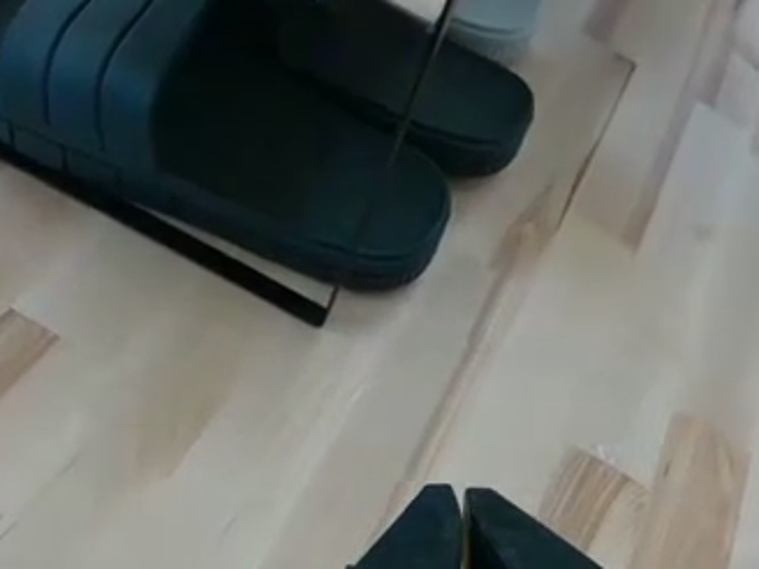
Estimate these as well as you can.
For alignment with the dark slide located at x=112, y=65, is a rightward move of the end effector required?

no

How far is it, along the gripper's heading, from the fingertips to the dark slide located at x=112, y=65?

0.205 m more.

